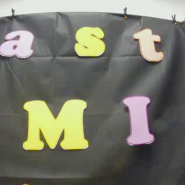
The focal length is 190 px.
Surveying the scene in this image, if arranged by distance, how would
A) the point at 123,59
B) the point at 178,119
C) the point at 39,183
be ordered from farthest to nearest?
the point at 123,59 > the point at 178,119 > the point at 39,183

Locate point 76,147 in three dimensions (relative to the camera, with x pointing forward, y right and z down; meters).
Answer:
(0.946, -0.081, 0.322)

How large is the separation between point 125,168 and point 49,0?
1659mm

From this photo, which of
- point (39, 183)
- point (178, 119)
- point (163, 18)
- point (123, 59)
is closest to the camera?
point (39, 183)

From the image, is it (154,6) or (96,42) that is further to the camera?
(154,6)

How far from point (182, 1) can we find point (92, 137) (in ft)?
6.09

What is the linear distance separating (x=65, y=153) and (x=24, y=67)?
64.9cm

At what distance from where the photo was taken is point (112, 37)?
1.26 metres

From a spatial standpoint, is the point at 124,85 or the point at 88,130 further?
the point at 124,85

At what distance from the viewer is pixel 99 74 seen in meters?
1.15

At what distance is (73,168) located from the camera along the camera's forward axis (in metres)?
0.90

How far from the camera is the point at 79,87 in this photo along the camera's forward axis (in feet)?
3.62

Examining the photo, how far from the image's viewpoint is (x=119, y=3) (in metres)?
1.53

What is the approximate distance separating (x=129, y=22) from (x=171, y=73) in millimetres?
545

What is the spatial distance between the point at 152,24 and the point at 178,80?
560 mm

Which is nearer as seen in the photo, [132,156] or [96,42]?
[132,156]

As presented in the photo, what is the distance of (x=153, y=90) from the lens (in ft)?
3.56

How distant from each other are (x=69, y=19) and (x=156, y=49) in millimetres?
663

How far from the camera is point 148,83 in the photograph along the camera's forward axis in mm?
1109

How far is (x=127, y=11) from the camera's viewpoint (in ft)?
4.82

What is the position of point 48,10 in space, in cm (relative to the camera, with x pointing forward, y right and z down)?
(144.3, -35.0, -81.1)

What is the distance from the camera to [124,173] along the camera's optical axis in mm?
908

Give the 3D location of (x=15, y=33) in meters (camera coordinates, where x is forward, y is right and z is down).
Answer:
(1.248, -0.545, -0.513)
